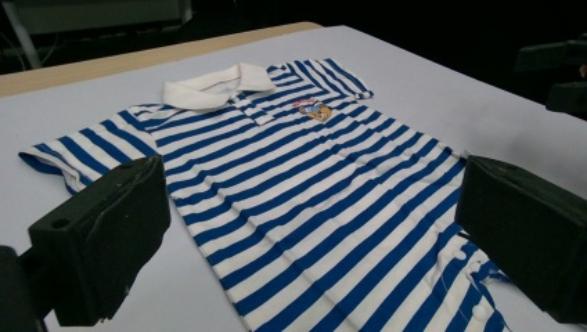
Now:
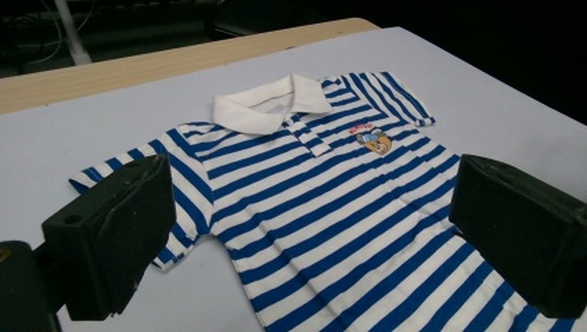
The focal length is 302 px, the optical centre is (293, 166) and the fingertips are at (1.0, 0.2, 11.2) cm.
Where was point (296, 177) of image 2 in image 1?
[241, 142]
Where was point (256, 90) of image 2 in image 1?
[205, 77]
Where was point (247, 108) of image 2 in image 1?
[195, 91]
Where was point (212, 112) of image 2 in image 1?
[162, 95]
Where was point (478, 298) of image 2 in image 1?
[408, 223]
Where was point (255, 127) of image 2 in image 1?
[202, 104]
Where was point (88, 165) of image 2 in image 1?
[39, 141]
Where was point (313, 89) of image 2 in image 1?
[259, 73]
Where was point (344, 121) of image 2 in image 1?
[287, 97]
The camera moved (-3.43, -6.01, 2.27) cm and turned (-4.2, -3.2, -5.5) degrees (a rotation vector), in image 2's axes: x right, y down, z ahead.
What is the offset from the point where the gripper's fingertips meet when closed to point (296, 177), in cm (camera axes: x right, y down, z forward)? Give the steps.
Same point in image 1: (241, 142)
Lens distortion: small
Corrected for the turn = (241, 142) rotated by (4.2, 3.2, 5.5) degrees = (261, 116)
Parallax in y = 116 − 177 = -61 px
Pixels from centre = 116 − 166 = -50 px
Depth = (focal length × move down − pixels from centre × move ahead) / parallax = (302 × (-6.01) − (-50) × 2.27) / (-61) = (-1815.02 − (-113.5)) / (-61) = -1701.52 / (-61) = 27.9 cm
Right of the camera = (x − centre x) × depth / focal length = (296 − 293) × 27.9 / 302 = 0.3 cm
Down from the camera = (y − centre y) × depth / focal length = (177 − 166) × 27.9 / 302 = 1.0 cm
From the fingertips = (right, down, depth) − fingertips = (0.3, 1.0, 27.9) − (1.0, 0.2, 11.2) = (-0.7, 0.8, 16.7) cm
Would the fingertips close on that exact spot? no
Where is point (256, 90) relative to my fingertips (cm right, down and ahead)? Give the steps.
Same point in image 1: (205, 77)
Lens distortion: small
Corrected for the turn = (205, 77) rotated by (4.2, 3.2, 5.5) degrees = (231, 46)
Parallax in y = 46 − 90 = -44 px
Pixels from centre = 46 − 166 = -120 px
Depth = (focal length × move down − pixels from centre × move ahead) / parallax = (302 × (-6.01) − (-120) × 2.27) / (-44) = (-1815.02 − (-272.4)) / (-44) = -1542.62 / (-44) = 35.1 cm
Right of the camera = (x − centre x) × depth / focal length = (256 − 293) × 35.1 / 302 = -4.3 cm
Down from the camera = (y − centre y) × depth / focal length = (90 − 166) × 35.1 / 302 = -8.8 cm
From the fingertips = (right, down, depth) − fingertips = (-4.3, -8.8, 35.1) − (1.0, 0.2, 11.2) = (-5.3, -9.0, 23.9) cm
Would the fingertips close on that exact spot? no
